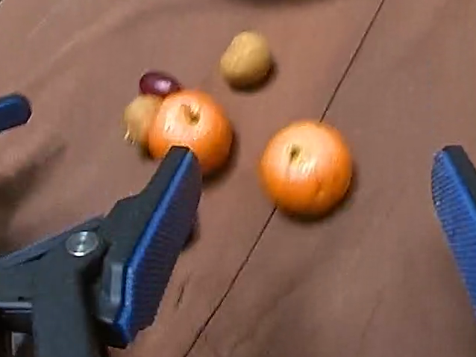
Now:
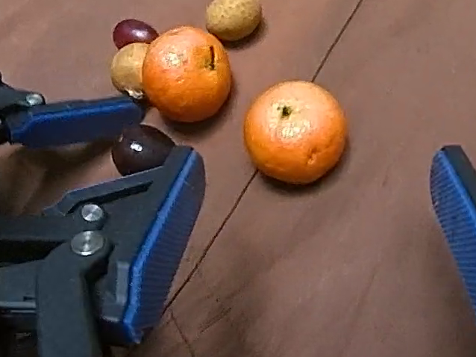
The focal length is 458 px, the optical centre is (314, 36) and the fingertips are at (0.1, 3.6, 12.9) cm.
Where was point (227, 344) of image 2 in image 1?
out of view
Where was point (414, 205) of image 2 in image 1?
[420, 229]
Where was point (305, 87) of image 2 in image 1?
[313, 126]
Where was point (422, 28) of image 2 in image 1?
[425, 57]
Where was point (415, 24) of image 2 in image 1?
[417, 54]
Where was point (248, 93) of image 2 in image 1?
[261, 137]
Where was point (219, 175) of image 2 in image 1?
[241, 213]
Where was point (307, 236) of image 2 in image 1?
[321, 262]
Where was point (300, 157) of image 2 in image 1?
[310, 191]
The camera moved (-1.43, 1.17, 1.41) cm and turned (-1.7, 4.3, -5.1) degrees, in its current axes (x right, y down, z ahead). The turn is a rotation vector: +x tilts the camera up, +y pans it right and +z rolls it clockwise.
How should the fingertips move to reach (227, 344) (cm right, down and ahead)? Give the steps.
Match in image 1: out of view, so can't triangulate
Estimated depth ≈ 12.8 cm
Right of the camera ≈ -3.0 cm
Down from the camera ≈ 10.5 cm
Offset = (right, down, depth) - fingertips = (-3.0, 10.5, 12.8) - (0.1, 3.6, 12.9) = (-3.1, 6.9, -0.1) cm
Between the fingers? no
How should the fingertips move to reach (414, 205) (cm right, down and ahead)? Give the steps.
Match in image 1: (420, 229)
Lens distortion: large, but it has little effect on this depth
Without the rotation = (420, 229) rotated by (1.7, -4.3, 5.1) degrees = (367, 218)
Parallax in x = 367 - 414 = -47 px
Pixels from centre = 367 - 314 = 53 px
Depth = (focal length * move right - pixels from centre * move ahead) / parallax = (458 * (-1.43) - 53 * 1.41) / (-47) = (-654.94 - 74.73) / (-47) = -729.67 / (-47) = 15.5 cm
Right of the camera ≈ 3.6 cm
Down from the camera ≈ 6.1 cm
Offset = (right, down, depth) - fingertips = (3.6, 6.1, 15.5) - (0.1, 3.6, 12.9) = (3.5, 2.5, 2.6) cm
Between the fingers? no
